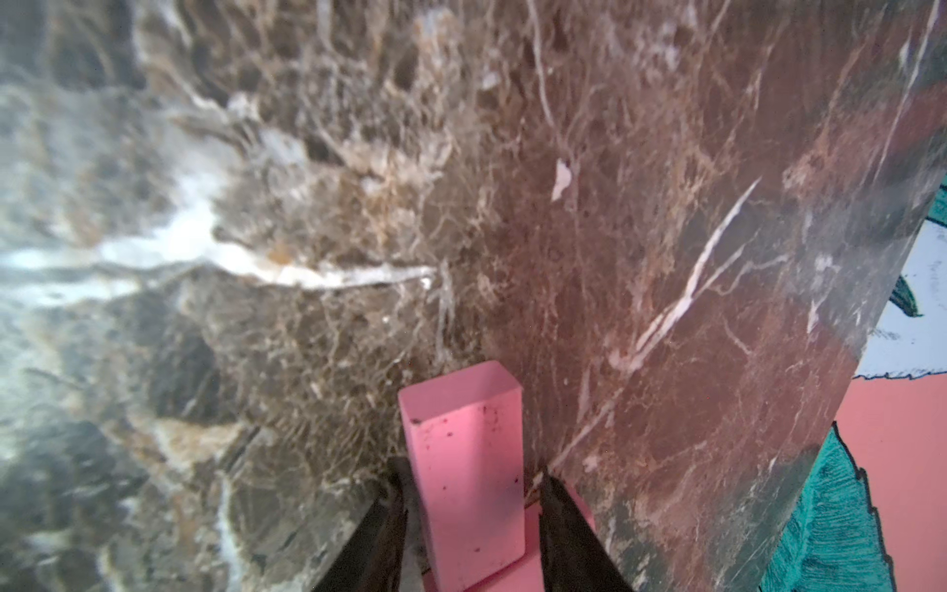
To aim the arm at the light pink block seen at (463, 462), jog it 2 millimetres to the left and 25 millimetres up.
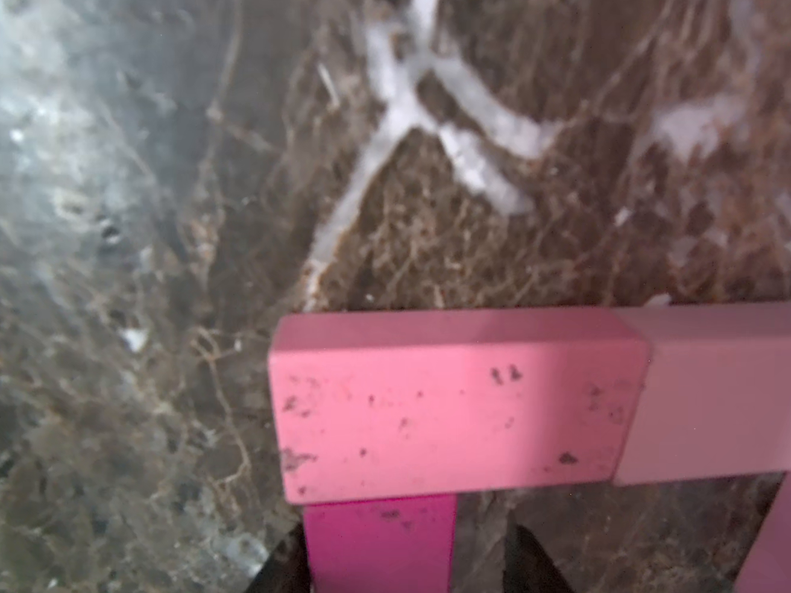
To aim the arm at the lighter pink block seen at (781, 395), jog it 68 millimetres to the right and 43 millimetres up.
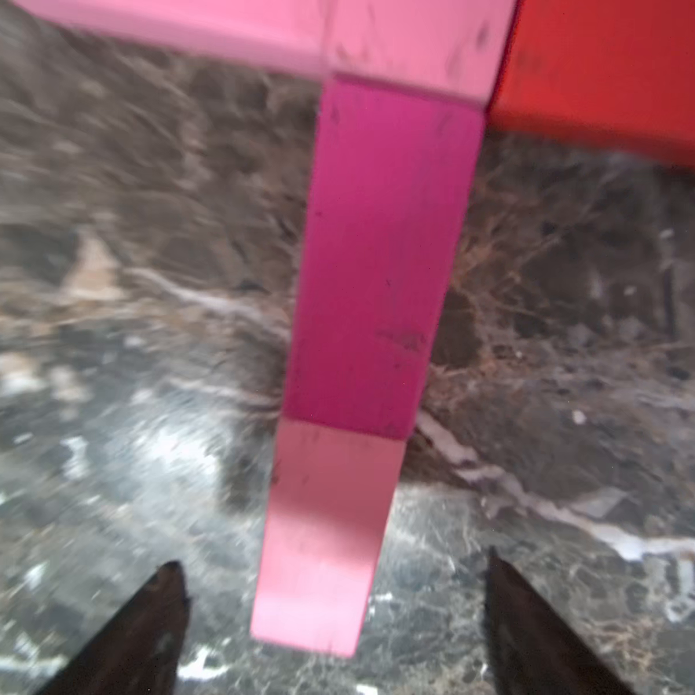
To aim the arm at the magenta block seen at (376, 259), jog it 8 millimetres to the right and 70 millimetres up.
